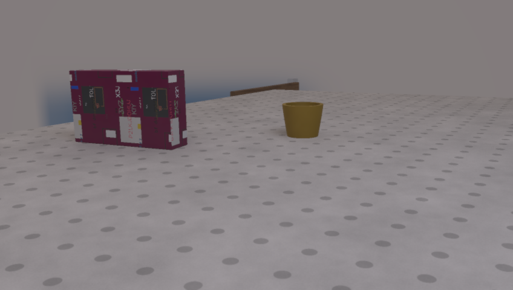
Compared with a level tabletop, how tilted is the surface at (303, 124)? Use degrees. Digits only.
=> 81
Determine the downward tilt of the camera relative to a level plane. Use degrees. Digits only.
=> 11
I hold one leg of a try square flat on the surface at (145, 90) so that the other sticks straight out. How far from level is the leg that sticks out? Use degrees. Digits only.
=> 0
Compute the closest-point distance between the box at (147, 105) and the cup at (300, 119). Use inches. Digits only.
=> 5
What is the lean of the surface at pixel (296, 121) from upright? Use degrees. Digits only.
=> 9
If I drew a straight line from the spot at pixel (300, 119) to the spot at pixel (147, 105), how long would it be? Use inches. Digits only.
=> 7
